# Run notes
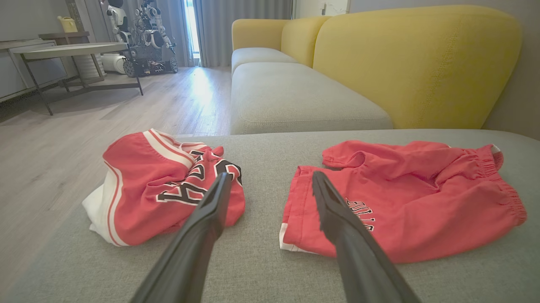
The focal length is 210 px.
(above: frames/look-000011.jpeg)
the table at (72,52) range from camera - 5 feet.
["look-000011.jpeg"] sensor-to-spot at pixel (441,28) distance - 2 feet.
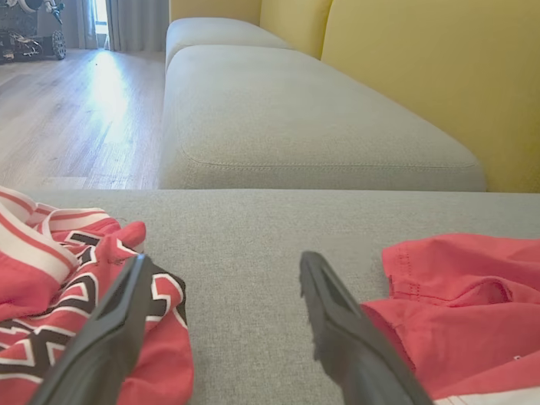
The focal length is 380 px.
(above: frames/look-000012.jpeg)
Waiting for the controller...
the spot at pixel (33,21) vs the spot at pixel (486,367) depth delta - 8 feet.
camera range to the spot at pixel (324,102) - 3 feet.
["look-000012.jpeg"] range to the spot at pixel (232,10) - 9 feet.
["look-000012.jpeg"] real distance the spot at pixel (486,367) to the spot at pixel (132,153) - 5 feet.
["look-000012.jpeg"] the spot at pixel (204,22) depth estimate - 7 feet.
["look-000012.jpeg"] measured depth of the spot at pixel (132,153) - 5 feet.
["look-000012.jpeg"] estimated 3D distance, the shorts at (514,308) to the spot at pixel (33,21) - 11 feet.
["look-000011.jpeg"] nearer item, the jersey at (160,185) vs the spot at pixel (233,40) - The jersey at (160,185).
